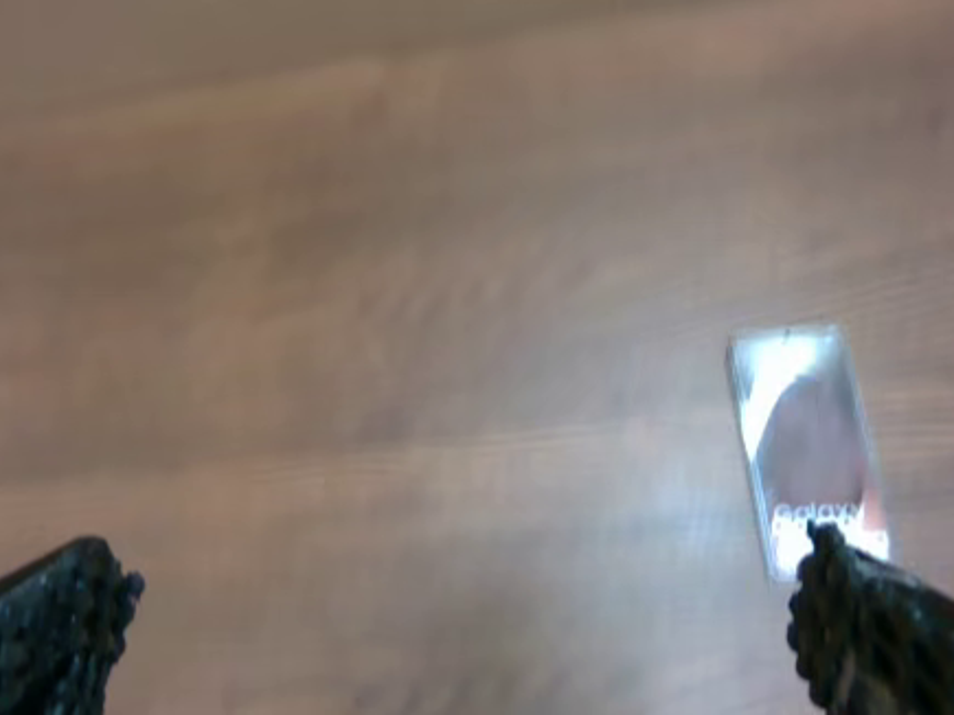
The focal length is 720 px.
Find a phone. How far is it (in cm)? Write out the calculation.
Pixel: (803, 428)
Opposite edges: (749, 460), (870, 436)
Span in the image = √((870 − 749)² + (460 − 436)²) = 123 px
Physical span ≈ 8.4 cm
Depth = focal length × physical span ÷ span in the image = 720 × 8.4 ÷ 123 = 49.2 cm
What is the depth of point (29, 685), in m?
0.079
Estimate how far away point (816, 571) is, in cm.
9.2
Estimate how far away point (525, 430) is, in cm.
52.6
